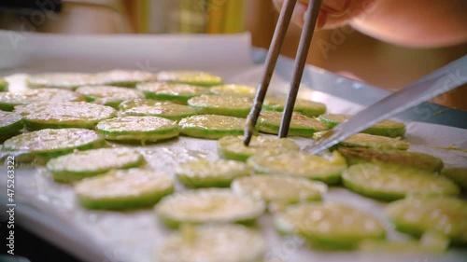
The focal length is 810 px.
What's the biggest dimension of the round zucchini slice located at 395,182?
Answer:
0.048 m
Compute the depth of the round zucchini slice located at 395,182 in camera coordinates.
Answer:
0.332 m
